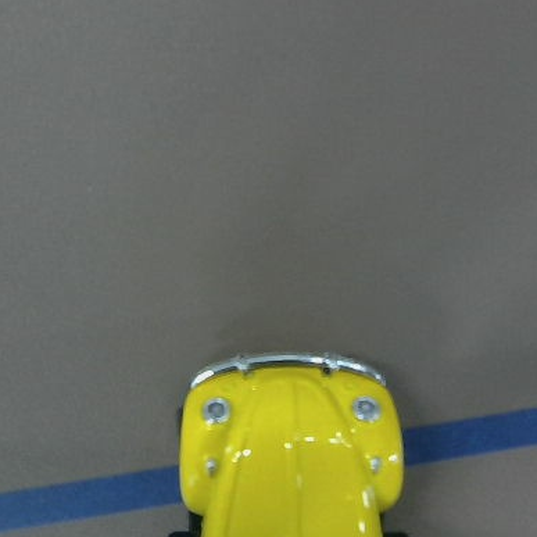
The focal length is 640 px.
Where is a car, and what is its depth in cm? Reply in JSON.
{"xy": [292, 462], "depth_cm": 12.4}
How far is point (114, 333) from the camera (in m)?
0.152
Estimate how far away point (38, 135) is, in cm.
14.3
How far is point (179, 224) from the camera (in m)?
0.149
